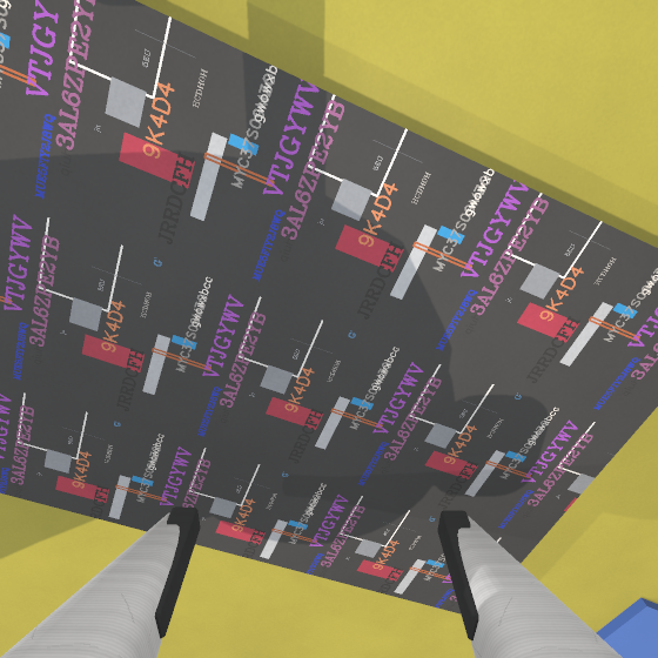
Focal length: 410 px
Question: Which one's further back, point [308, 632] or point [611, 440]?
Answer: Point [308, 632].

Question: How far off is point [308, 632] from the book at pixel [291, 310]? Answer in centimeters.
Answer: 15.8 centimeters.

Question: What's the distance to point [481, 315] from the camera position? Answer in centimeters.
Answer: 10.5 centimeters.

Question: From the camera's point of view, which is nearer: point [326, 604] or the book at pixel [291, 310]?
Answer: The book at pixel [291, 310].

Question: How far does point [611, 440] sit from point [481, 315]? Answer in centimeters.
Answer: 6.0 centimeters.

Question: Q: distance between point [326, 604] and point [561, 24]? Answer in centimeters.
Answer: 20.8 centimeters.

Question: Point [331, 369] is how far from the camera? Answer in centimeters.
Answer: 11.1 centimeters.

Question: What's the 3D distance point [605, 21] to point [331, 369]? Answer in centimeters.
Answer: 10.2 centimeters.

